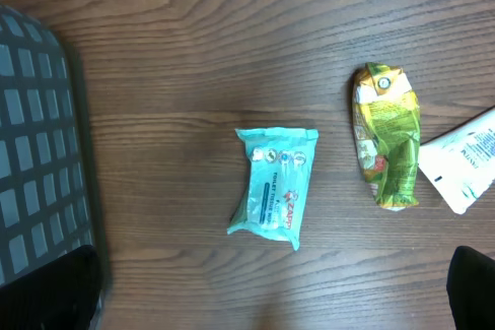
jaw tip to the teal packet at 273,194 distance - 0.244 m
the green packet at 386,134 fingertip range - 0.240 m
